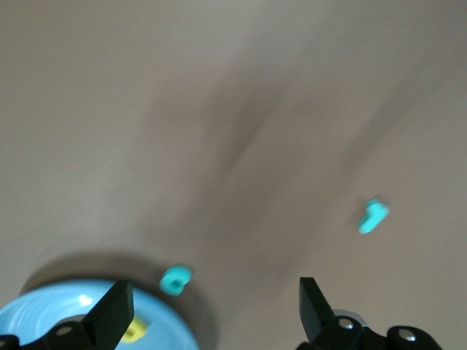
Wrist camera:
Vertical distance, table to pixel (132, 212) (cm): 0.0
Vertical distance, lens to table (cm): 20.0
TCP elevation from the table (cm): 7.4
